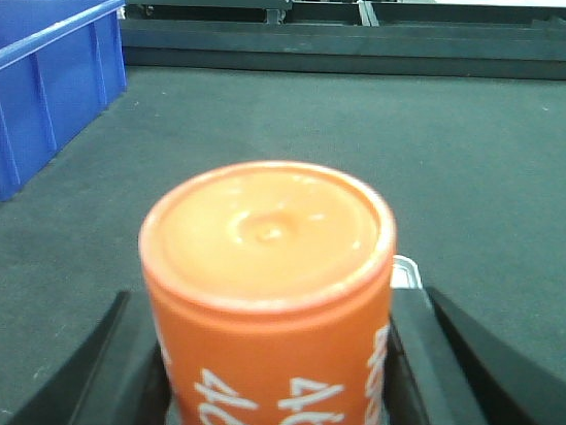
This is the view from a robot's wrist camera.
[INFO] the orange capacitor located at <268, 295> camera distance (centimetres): 8
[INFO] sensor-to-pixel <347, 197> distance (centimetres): 10
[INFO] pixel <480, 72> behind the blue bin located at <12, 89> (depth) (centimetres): 44
